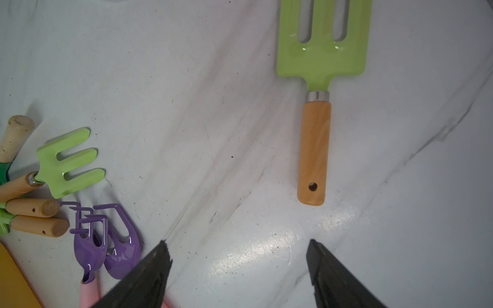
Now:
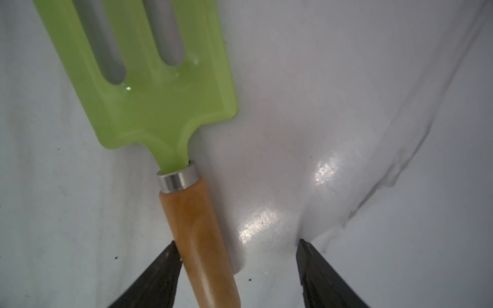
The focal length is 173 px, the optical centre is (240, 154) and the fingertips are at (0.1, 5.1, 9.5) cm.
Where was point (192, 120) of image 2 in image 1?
[336, 69]
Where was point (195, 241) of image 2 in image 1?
[322, 133]
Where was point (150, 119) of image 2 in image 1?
[312, 64]
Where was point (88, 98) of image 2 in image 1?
[283, 46]
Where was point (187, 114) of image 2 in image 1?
[334, 65]
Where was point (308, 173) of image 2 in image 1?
[391, 124]
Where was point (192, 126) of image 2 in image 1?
[335, 72]
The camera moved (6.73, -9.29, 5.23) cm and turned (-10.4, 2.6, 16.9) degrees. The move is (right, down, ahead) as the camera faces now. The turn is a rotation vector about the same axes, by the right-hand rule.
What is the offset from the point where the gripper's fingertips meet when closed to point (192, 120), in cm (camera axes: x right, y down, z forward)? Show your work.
In image 1: (336, 69)
Lens distortion: small
Without the rotation = (336, 69) rotated by (10.4, -2.6, -16.9) degrees = (301, 1)
Shift in y = 1 - 120 = -119 px
Pixels from centre = 1 - 154 = -153 px
Depth = (focal length * move down - pixels from centre * move ahead) / shift = (173 * (-9.29) - (-153) * 5.23) / (-119) = (-1607.17 - (-800.19)) / (-119) = -806.98 / (-119) = 6.8 cm
Right of the camera = (x - centre x) * depth / focal length = (192 - 240) * 6.8 / 173 = -1.9 cm
Down from the camera = (y - centre y) * depth / focal length = (120 - 154) * 6.8 / 173 = -1.3 cm
Offset = (right, down, depth) - fingertips = (-1.9, -1.3, 6.8) - (0.1, 5.1, 9.5) = (-2.0, -6.4, -2.7) cm
Between the fingers? no
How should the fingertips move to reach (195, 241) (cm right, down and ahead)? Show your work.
In image 1: (322, 133)
Lens distortion: small
Without the rotation = (322, 133) rotated by (10.4, -2.6, -16.9) degrees = (302, 78)
Shift in y = 78 - 241 = -163 px
Pixels from centre = 78 - 154 = -76 px
Depth = (focal length * move down - pixels from centre * move ahead) / shift = (173 * (-9.29) - (-76) * 5.23) / (-163) = (-1607.17 - (-397.48)) / (-163) = -1209.69 / (-163) = 7.4 cm
Right of the camera ~ -1.9 cm
Down from the camera ~ 3.5 cm
Offset = (right, down, depth) - fingertips = (-1.9, 3.5, 7.4) - (0.1, 5.1, 9.5) = (-2.0, -1.6, -2.1) cm
Between the fingers? no
